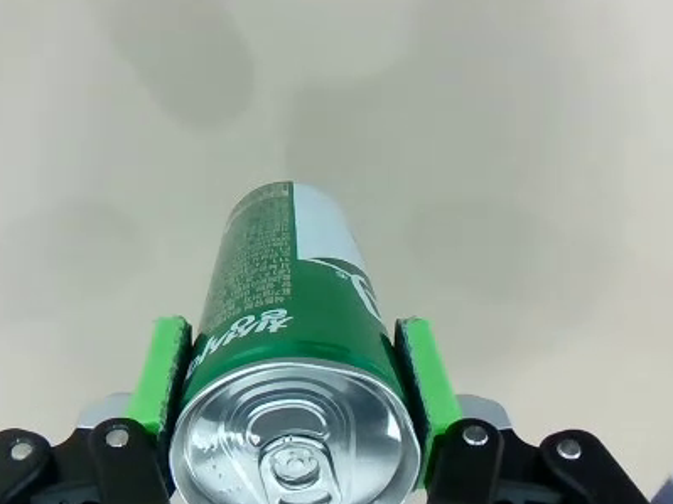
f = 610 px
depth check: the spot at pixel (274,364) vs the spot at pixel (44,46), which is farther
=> The spot at pixel (44,46)
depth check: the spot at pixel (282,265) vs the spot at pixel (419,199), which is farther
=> The spot at pixel (419,199)
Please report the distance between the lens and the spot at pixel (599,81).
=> Roughly 13.7 inches
